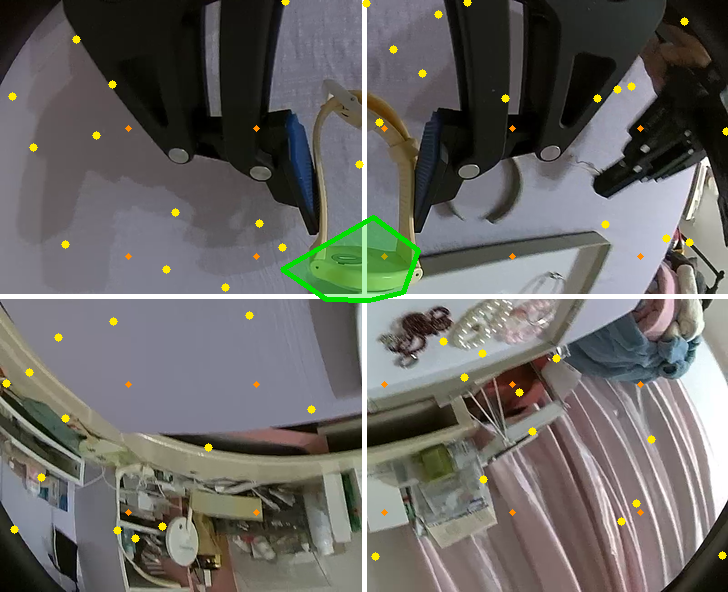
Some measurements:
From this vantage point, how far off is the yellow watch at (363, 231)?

184mm.

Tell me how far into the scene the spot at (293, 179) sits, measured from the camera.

79mm.

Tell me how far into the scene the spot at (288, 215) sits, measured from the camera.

164mm.

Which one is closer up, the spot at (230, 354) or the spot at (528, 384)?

The spot at (230, 354).

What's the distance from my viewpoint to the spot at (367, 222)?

181mm.

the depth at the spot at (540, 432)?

845mm.

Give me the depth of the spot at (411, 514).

577mm.

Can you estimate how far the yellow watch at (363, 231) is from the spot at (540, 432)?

1117mm.

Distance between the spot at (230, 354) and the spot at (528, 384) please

759mm.

